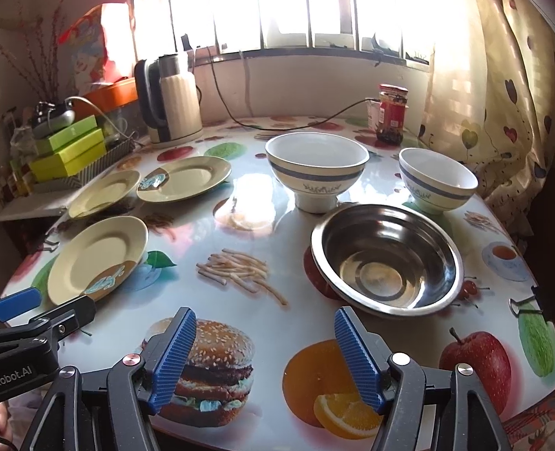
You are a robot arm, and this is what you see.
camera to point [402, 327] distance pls 155 mm.
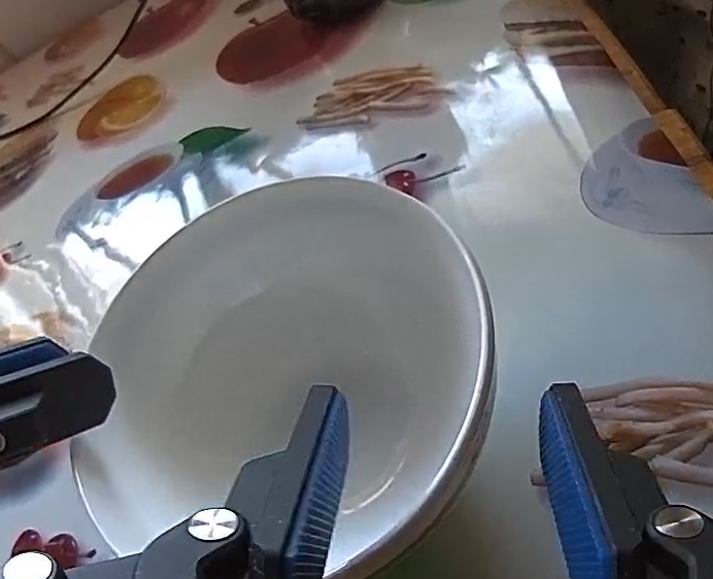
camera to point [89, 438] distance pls 153 mm.
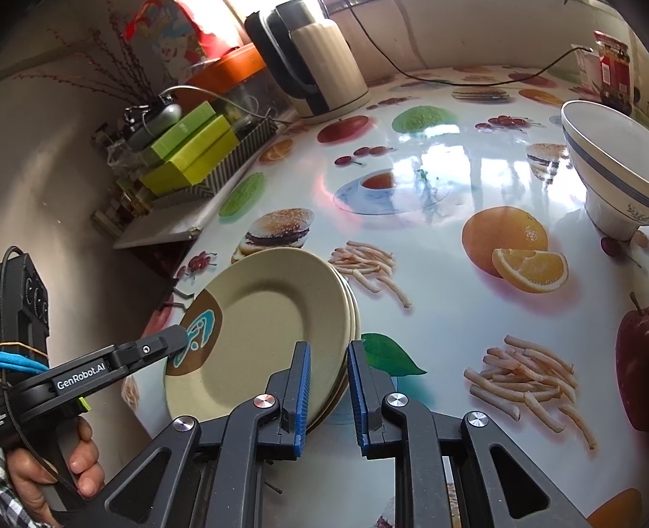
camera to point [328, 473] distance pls 110 mm.
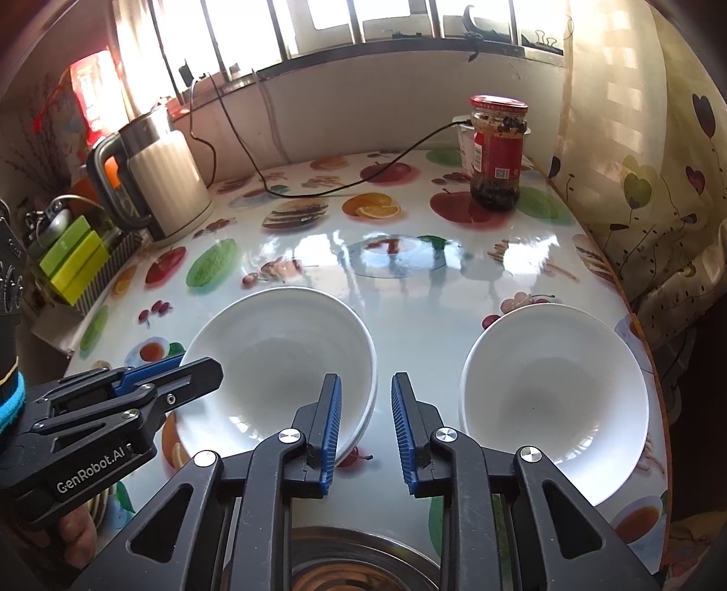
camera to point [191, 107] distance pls 407 mm.
